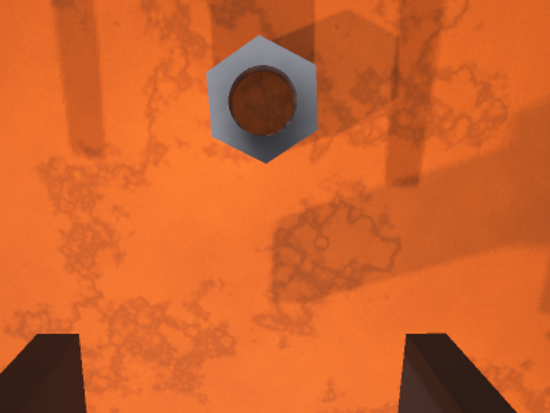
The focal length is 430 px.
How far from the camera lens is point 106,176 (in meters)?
0.119

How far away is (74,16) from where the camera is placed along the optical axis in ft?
0.365

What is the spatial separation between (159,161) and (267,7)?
0.049 metres

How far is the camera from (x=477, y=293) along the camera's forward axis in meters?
0.128

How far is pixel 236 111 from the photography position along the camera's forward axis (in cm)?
11.7

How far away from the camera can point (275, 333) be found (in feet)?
0.424

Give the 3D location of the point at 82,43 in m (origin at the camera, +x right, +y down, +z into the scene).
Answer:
(-0.051, -0.043, 0.112)

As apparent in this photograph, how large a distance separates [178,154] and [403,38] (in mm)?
66

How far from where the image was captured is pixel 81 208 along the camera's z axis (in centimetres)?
12.1

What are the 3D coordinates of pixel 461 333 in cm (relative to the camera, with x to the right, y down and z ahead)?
(5.5, 3.8, 13.1)

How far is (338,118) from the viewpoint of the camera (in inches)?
4.65

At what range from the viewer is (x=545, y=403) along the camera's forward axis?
0.136 metres
